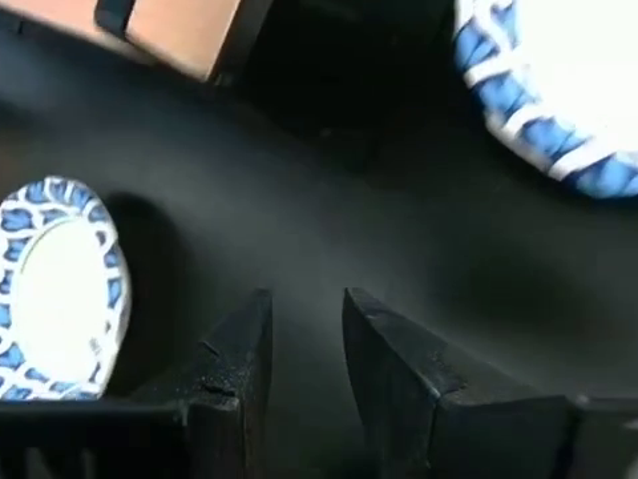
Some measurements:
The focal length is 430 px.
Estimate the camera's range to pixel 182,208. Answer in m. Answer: Close to 0.307 meters.
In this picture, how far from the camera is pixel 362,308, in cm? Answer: Its depth is about 9.4 centimeters.
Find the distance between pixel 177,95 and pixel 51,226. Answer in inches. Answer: I get 6.2 inches.
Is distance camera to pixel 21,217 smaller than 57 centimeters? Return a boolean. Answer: true
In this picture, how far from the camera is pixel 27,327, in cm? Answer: Pixel 27,327 sits about 35.0 centimeters away.
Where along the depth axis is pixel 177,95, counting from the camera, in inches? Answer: 12.4 inches, roughly.
